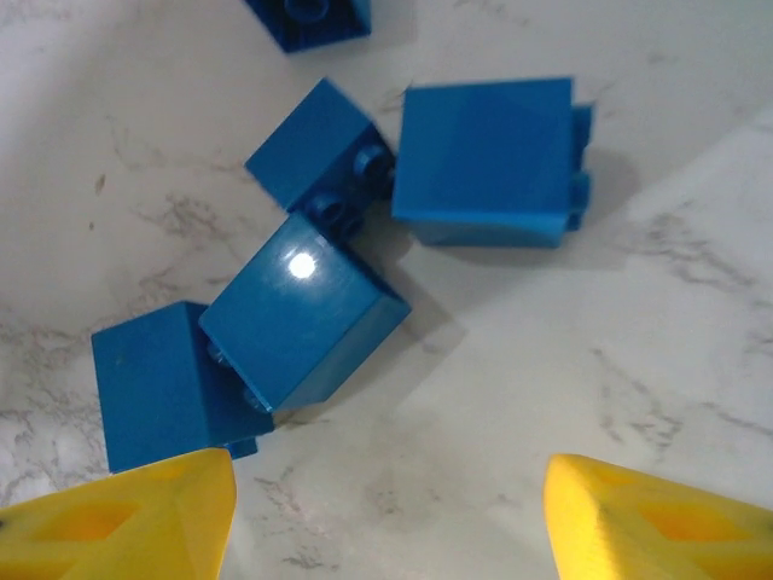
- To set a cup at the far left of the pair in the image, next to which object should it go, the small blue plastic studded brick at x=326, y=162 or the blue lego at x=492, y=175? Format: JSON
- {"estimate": "the small blue plastic studded brick"}
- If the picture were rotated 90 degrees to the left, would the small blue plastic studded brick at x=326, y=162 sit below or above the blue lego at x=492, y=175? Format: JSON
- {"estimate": "below"}
